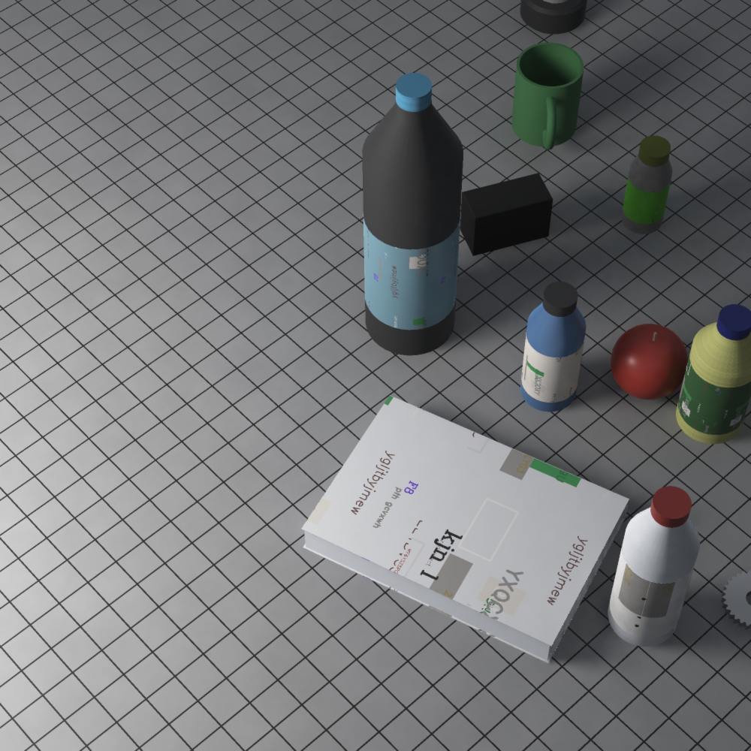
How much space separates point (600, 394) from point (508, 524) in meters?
0.193

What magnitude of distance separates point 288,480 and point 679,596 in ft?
1.226

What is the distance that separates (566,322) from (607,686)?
12.51 inches

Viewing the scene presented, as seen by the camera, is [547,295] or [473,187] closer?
[547,295]

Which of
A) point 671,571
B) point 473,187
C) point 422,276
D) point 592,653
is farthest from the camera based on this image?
point 473,187

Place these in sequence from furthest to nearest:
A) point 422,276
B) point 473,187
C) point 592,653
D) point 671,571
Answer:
point 473,187, point 422,276, point 592,653, point 671,571

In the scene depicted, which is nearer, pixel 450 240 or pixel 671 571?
pixel 671 571

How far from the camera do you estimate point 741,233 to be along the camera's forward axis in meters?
1.656

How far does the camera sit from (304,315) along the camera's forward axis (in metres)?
1.596

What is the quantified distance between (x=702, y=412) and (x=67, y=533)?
58.2 centimetres

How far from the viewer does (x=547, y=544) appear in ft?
4.593

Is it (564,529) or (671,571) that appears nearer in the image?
(671,571)

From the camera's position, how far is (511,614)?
1.360 meters

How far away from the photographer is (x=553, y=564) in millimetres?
1388

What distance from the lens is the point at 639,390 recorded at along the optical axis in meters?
1.497

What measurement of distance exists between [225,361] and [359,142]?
1.054 ft

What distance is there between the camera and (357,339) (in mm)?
1577

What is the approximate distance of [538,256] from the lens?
5.379ft

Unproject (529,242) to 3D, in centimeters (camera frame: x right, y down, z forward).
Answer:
(15.6, -13.5, 165.1)

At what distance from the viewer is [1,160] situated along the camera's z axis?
1726mm

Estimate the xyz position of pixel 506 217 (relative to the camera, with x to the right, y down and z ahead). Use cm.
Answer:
(13.0, -15.7, 160.9)

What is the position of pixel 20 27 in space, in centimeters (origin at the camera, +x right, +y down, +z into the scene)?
(-40.6, -39.8, 185.2)

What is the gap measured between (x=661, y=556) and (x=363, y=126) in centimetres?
67.7
